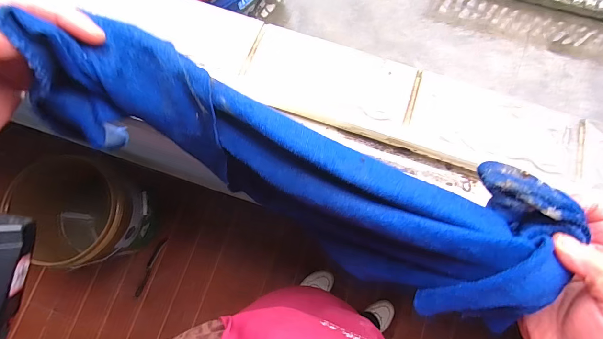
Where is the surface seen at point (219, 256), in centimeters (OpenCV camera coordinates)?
(-30.5, 32.6, 123.3)

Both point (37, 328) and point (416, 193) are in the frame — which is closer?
point (416, 193)

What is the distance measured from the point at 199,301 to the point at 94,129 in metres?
1.134

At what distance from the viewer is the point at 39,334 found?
1181 mm

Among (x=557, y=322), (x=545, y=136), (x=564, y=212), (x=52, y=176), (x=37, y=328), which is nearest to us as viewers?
(x=564, y=212)

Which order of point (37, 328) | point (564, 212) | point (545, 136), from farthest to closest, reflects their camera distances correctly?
point (37, 328) → point (545, 136) → point (564, 212)

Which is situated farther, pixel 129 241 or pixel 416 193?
pixel 129 241

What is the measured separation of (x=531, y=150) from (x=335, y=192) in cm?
27.2

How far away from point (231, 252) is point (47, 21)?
3.681 feet

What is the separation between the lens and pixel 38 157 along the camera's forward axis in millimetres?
981

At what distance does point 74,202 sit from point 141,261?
0.996ft

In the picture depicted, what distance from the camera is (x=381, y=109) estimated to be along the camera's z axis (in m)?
0.382

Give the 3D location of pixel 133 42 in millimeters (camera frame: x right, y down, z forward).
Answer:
(-104, -79, 210)

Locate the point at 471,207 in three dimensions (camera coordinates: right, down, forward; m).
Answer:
(0.116, 0.026, 0.217)

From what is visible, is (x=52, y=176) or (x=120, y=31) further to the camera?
(x=52, y=176)

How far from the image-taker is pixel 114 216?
927 mm

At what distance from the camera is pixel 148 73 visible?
8.62 inches

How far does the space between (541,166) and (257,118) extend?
0.329 metres

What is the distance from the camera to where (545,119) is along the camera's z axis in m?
0.377

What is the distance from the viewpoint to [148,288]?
1226mm

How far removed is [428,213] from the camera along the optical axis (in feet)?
0.701

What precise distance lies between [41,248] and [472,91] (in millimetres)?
1311

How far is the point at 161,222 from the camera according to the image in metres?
1.255
